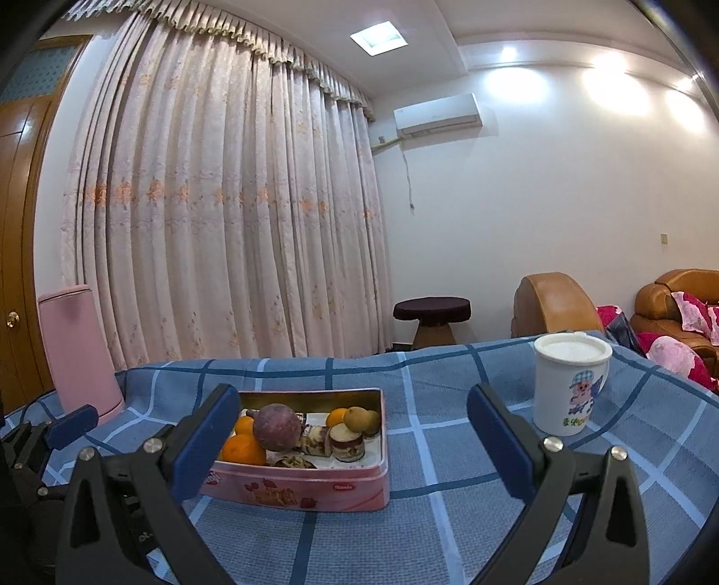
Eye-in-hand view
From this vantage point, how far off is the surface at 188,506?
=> Its depth is about 17.3 centimeters.
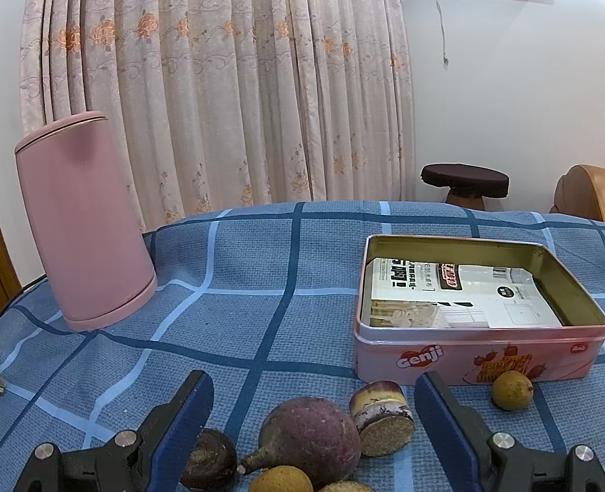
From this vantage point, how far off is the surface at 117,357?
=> Its depth is about 23.3 centimeters.
